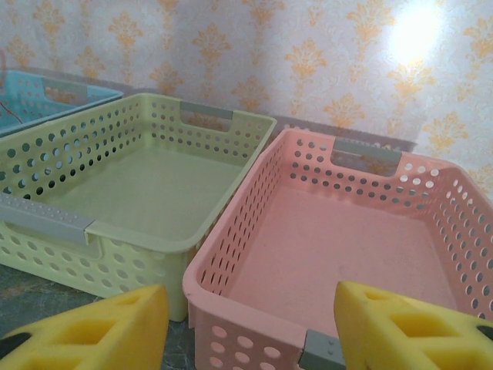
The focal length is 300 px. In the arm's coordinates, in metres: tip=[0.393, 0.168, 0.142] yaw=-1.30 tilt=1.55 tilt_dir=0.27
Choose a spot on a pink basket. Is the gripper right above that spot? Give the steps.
Pink basket: pixel (232, 263)
Spot straight below the gripper: below the picture
Offset right in the picture: about -0.003 m
Offset up in the picture: about 0.113 m
Picture right, in the arm's axes = (cos(yaw), sin(yaw)) = (cos(-1.30), sin(-1.30)) = (0.267, -0.964)
Picture up, in the arm's axes = (-sin(yaw), cos(yaw)) = (0.964, 0.267)
Move = offset right * picture right + offset up * picture up = -0.003 * (0.267, -0.964) + 0.113 * (0.964, 0.267) = (0.108, 0.033) m
Target = tip + move = (0.393, 0.168) + (0.108, 0.033) = (0.501, 0.201) m
Length of the move = sqrt(0.108^2 + 0.033^2) = 0.113 m
Lined up (within 0.02 m)? 0.113 >= 0.02, so no
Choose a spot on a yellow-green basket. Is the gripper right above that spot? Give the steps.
Yellow-green basket: pixel (155, 241)
Spot straight below the gripper: below the picture
Offset right in the picture: about -0.050 m
Offset up in the picture: about 0.071 m
Picture right, in the arm's axes = (cos(yaw), sin(yaw)) = (cos(-1.30), sin(-1.30)) = (0.267, -0.964)
Picture up, in the arm's axes = (-sin(yaw), cos(yaw)) = (0.964, 0.267)
Move = offset right * picture right + offset up * picture up = -0.050 * (0.267, -0.964) + 0.071 * (0.964, 0.267) = (0.055, 0.067) m
Target = tip + move = (0.393, 0.168) + (0.055, 0.067) = (0.448, 0.235) m
Length of the move = sqrt(0.055^2 + 0.067^2) = 0.087 m
Lined up (within 0.02 m)? 0.087 >= 0.02, so no
